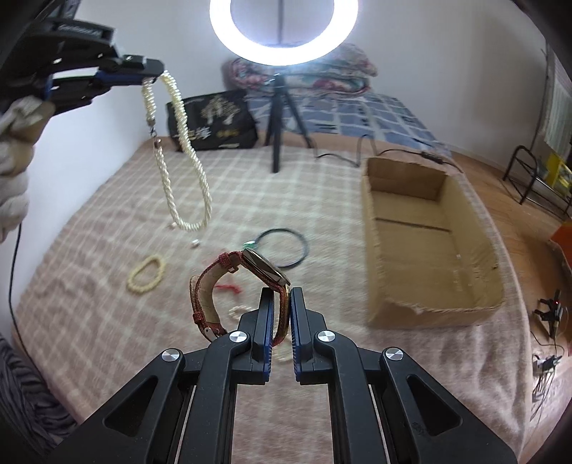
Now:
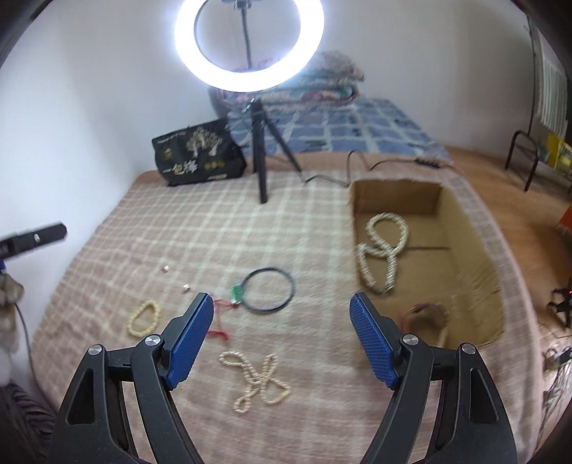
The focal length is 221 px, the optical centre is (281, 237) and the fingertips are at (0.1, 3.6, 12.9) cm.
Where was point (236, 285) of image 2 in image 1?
[249, 242]
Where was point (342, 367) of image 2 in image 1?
[355, 326]
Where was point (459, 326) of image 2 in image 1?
[461, 298]
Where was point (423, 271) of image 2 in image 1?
[428, 247]
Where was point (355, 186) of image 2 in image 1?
[368, 163]
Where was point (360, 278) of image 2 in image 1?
[371, 245]
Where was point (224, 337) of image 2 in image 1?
[235, 292]
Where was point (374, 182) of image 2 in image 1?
[386, 161]
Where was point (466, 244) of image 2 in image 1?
[465, 228]
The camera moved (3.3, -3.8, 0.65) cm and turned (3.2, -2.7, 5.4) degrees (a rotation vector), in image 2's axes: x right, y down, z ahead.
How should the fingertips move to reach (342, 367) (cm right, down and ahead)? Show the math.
In image 1: (355, 326)
Lens distortion: large, but it mostly cancels out here
With the camera's turn undone = (355, 326) rotated by (-3.2, 2.7, -5.4) degrees = (378, 334)
Parallax in x = 378 − 342 = 36 px
Pixels from centre = 378 − 281 = 97 px
Depth = (focal length × move right − pixels from centre × move ahead) / parallax = (221 × 3.3 − 97 × 0.65) / 36 = (729.3 − 63.05) / 36 = 666.25 / 36 = 18.5 cm
Right of the camera ≈ 6.0 cm
Down from the camera ≈ 12.9 cm
Offset = (right, down, depth) − fingertips = (6.0, 12.9, 18.5) − (0.1, 3.6, 12.9) = (5.9, 9.3, 5.6) cm
Between the fingers? no
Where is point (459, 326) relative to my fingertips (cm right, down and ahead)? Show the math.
In image 1: (461, 298)
Lens distortion: too large to triangulate
Estimated depth ≈ 18.0 cm
Right of the camera ≈ 20.9 cm
Down from the camera ≈ 10.5 cm
Offset = (right, down, depth) − fingertips = (20.9, 10.5, 18.0) − (0.1, 3.6, 12.9) = (20.8, 6.9, 5.1) cm
Between the fingers? no
